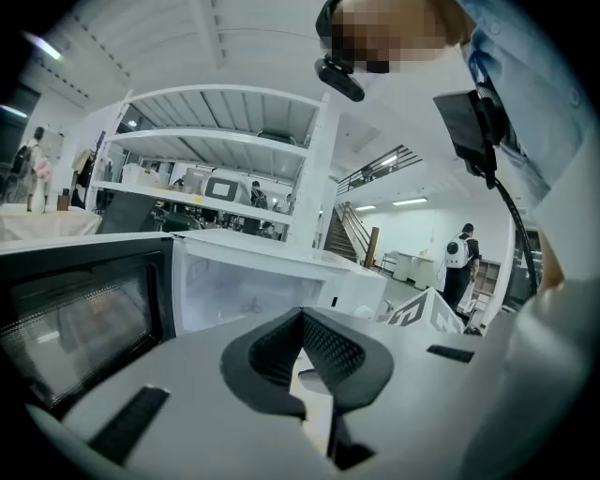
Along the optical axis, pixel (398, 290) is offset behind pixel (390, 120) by 1.02 m.
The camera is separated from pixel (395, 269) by 3.42 m.
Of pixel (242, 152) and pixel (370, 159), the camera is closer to pixel (242, 152).
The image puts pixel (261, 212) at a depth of 0.76 m.
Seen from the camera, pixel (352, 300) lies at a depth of 0.25 m.
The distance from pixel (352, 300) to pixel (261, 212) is 0.65 m.
